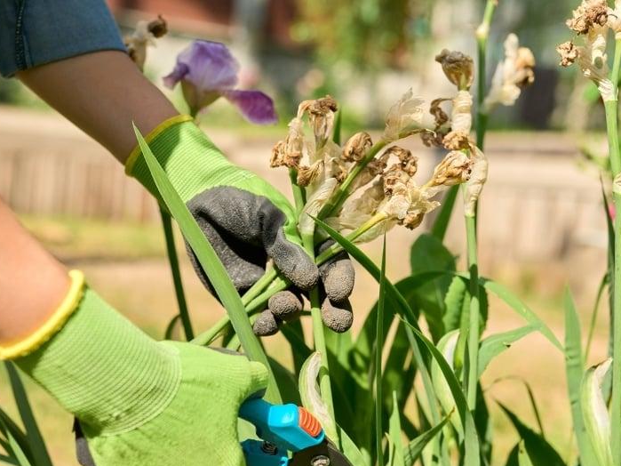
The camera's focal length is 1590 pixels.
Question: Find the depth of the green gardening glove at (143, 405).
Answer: 100.3 centimetres

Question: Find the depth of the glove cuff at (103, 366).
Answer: 97.5 centimetres

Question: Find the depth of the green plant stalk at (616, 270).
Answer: 113.6 centimetres

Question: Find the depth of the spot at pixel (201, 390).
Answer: 101.8 centimetres

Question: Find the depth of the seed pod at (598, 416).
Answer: 111.9 centimetres

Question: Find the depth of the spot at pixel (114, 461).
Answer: 102.5 centimetres

